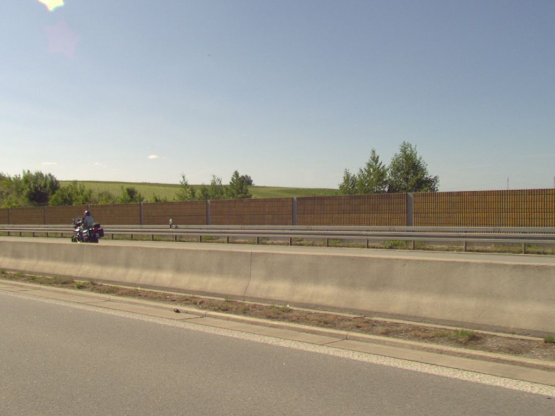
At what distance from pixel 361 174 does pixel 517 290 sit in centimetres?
2442

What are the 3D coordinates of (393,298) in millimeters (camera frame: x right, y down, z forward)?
(1559, 1195, 7600)

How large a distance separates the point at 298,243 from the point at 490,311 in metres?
20.4

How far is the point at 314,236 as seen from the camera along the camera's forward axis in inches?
964

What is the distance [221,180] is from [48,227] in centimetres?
1446

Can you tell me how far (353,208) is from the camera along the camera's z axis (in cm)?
2526

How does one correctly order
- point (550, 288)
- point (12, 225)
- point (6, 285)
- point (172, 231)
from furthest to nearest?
point (12, 225) → point (172, 231) → point (6, 285) → point (550, 288)

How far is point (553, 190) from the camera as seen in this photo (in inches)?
804

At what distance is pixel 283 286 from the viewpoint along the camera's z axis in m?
8.72

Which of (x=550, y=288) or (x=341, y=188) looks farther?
(x=341, y=188)

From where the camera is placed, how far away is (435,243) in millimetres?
23107

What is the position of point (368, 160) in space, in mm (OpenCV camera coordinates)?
(4955, -2531, 30634)

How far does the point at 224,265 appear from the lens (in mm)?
9529

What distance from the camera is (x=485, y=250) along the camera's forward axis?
2058 cm

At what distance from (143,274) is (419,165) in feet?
69.6

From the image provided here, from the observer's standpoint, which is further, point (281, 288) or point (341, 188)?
point (341, 188)

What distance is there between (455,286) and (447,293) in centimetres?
16

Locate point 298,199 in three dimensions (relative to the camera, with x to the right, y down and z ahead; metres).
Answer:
(1.00, -0.40, 27.06)

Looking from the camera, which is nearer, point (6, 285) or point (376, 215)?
point (6, 285)

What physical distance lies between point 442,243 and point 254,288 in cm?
1567

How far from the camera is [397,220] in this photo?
946 inches

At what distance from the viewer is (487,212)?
2177 centimetres

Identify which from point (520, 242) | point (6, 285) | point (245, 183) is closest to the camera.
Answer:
point (6, 285)
